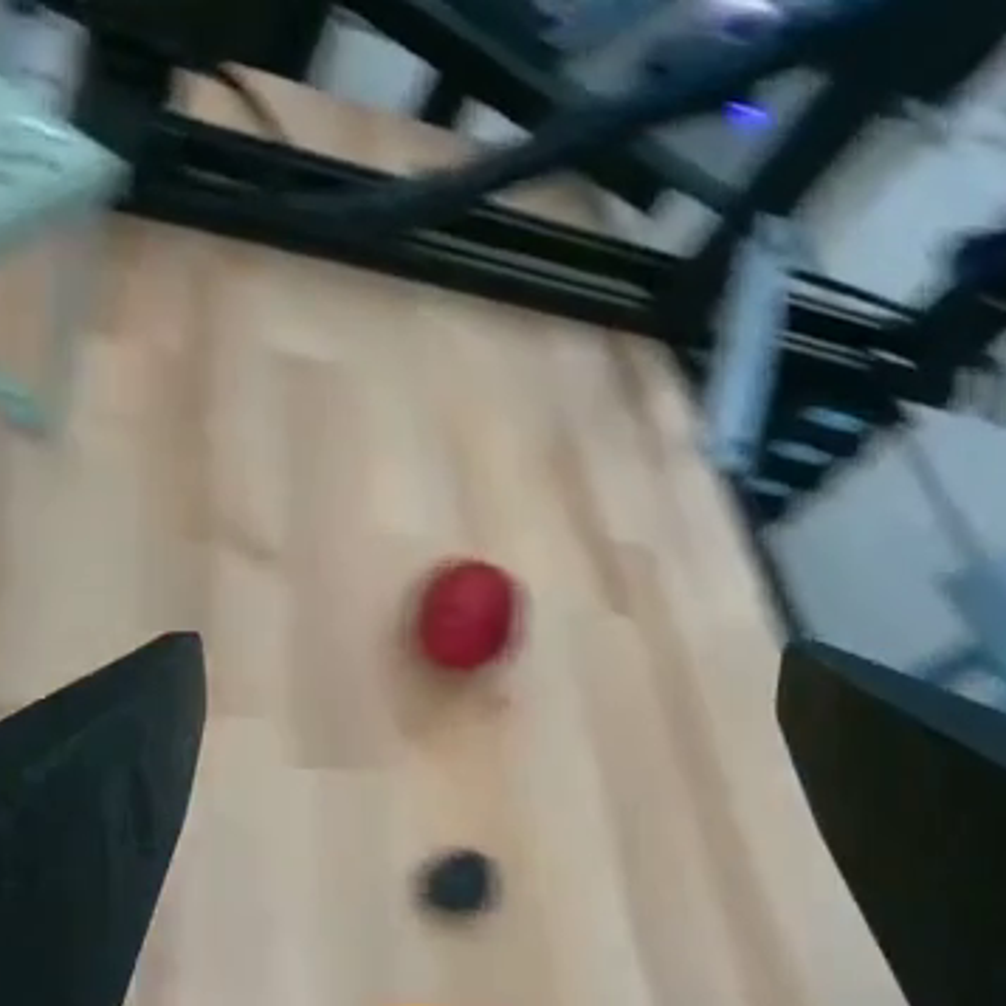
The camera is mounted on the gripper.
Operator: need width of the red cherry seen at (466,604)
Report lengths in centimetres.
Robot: About 3.8cm
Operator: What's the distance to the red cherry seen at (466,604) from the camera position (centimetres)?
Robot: About 36.2cm
